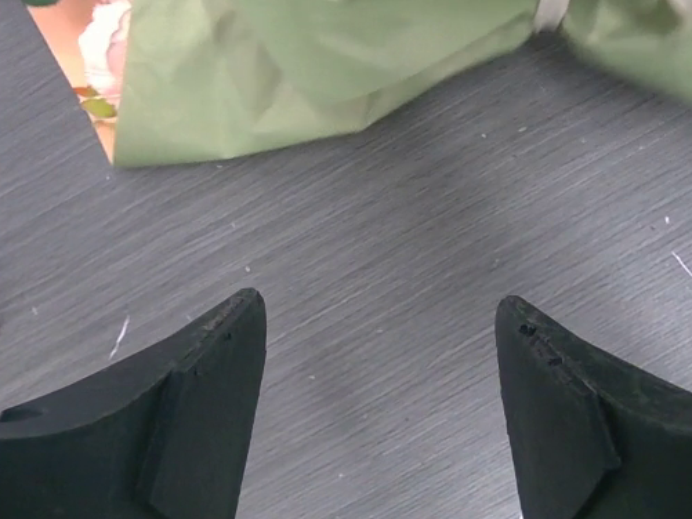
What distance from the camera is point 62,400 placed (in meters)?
0.087

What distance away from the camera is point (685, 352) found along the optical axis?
0.973 feet

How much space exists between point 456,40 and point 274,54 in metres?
0.077

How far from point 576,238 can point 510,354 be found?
0.680ft

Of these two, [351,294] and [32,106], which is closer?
[351,294]

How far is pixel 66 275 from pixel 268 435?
15.2 centimetres

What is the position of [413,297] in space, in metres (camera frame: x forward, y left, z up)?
(0.324, -0.037, -0.020)

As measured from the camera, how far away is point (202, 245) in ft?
1.144

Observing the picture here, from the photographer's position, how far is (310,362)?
0.330m

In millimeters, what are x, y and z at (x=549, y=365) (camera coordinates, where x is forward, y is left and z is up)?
(97, -34, -17)

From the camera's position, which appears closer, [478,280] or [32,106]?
[478,280]

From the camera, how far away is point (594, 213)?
313 mm

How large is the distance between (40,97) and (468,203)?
272 millimetres

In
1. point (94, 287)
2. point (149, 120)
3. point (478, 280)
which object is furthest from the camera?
point (94, 287)

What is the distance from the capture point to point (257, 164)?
0.349 m

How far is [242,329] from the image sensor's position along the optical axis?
0.129 metres

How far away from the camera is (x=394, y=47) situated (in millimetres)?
249

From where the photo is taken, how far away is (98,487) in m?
0.068

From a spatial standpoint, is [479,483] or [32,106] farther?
[32,106]

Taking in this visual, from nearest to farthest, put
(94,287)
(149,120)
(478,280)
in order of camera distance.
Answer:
(149,120)
(478,280)
(94,287)

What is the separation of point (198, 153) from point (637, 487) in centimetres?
28.6

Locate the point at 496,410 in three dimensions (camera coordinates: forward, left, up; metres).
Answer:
(0.310, -0.079, -0.079)

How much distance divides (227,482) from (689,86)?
24.7 cm
